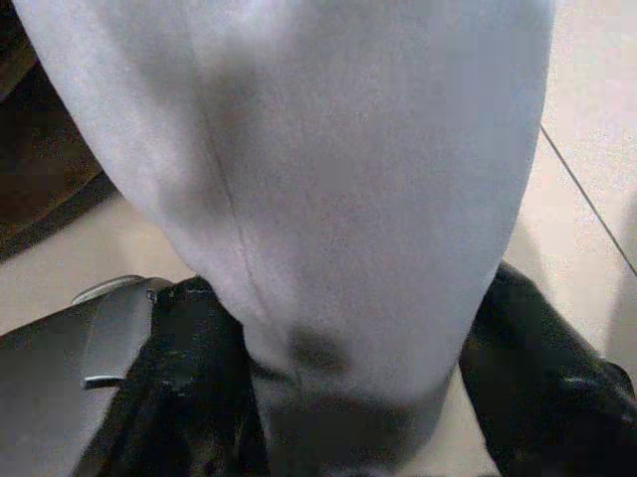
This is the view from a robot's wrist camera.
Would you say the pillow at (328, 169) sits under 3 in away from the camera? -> yes
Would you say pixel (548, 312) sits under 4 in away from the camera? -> yes
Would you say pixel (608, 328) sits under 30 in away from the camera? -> yes
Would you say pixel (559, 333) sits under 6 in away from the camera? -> yes
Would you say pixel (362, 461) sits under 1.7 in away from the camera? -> no
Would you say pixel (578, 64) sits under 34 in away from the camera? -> yes
